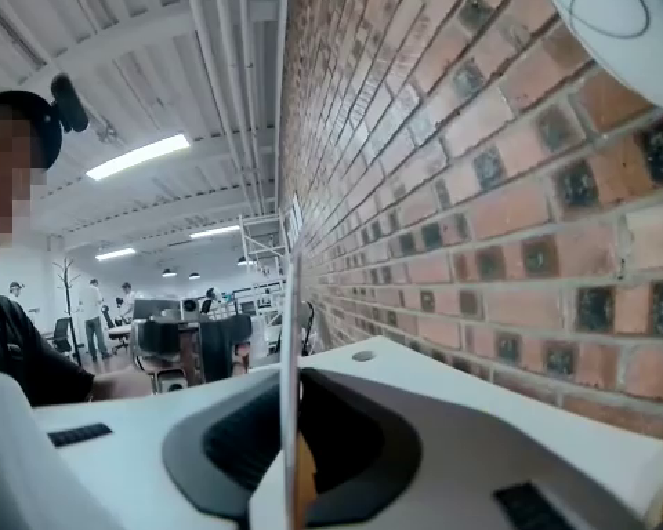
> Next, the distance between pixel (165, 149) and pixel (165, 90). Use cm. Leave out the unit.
63.8
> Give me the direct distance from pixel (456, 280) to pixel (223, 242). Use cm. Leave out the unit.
454.7
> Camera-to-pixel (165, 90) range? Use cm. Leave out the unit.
123.3
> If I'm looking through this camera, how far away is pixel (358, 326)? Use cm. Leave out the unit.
83.2
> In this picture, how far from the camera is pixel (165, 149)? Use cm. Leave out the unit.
140.6
